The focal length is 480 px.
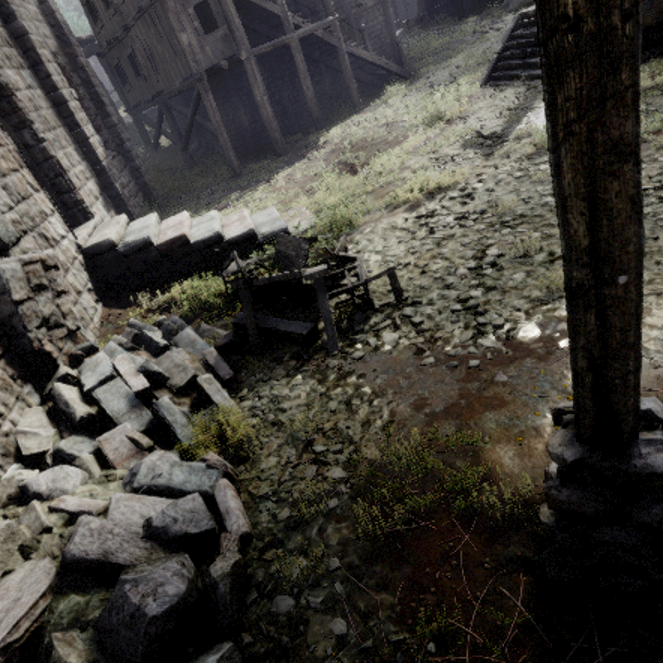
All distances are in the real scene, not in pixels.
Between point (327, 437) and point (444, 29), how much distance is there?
37076 mm

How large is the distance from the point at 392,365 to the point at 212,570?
10.4 ft

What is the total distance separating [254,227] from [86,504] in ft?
25.7

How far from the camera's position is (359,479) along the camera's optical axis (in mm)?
4569

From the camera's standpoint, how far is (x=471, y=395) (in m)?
5.05

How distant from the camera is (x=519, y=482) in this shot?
153 inches

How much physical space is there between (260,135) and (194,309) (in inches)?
643

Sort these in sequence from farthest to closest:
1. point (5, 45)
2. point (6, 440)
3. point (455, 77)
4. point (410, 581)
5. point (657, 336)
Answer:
1. point (455, 77)
2. point (5, 45)
3. point (6, 440)
4. point (657, 336)
5. point (410, 581)

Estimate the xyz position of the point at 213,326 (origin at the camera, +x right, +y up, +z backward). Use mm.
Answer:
(-2187, 71, -8733)

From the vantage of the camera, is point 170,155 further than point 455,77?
Yes

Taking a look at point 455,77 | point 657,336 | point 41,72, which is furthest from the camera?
point 455,77

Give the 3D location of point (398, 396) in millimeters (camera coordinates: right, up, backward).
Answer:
(734, -751, -5409)

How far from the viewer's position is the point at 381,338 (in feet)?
21.1

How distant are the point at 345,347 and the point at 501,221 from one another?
3.60 metres

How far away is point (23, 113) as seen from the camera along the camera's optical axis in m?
10.8

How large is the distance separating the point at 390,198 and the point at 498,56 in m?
9.69

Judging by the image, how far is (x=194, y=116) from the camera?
831 inches

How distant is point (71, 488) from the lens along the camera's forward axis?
501cm

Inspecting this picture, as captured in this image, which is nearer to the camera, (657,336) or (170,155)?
(657,336)

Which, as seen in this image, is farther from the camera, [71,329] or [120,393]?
[71,329]

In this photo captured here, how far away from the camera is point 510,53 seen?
16.8 metres

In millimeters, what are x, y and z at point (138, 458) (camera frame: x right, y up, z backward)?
(-2332, -1539, -5562)

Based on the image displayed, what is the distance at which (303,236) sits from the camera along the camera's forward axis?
1064 cm
